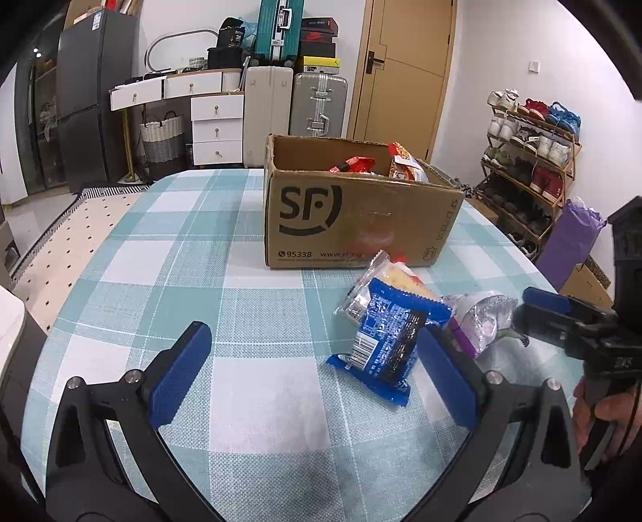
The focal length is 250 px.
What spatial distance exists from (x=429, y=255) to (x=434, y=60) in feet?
8.447

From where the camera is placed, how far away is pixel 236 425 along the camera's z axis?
0.127 meters

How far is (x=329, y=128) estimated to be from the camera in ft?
4.979

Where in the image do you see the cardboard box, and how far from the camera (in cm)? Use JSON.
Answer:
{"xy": [353, 216], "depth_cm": 22.4}

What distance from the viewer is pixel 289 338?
191 millimetres

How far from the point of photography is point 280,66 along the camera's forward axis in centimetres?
127.2

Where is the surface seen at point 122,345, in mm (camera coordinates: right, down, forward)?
(-161, 79, 152)

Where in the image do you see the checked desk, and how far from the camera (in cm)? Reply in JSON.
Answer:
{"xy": [249, 248], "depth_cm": 27.8}

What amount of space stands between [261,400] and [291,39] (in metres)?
1.786

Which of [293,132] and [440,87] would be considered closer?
[293,132]

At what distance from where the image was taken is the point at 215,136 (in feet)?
4.689

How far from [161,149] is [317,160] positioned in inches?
62.69

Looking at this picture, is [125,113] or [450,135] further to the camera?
[450,135]

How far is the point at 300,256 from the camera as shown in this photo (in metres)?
0.246

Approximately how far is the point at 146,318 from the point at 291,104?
1598 mm

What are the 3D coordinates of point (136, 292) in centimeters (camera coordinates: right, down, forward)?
(-17.7, 4.0, 19.9)

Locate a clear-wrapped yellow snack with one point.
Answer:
[395,276]

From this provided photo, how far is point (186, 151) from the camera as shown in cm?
155.2

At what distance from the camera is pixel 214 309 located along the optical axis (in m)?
0.202

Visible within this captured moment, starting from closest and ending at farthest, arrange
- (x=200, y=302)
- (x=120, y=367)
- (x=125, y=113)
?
(x=120, y=367) → (x=200, y=302) → (x=125, y=113)
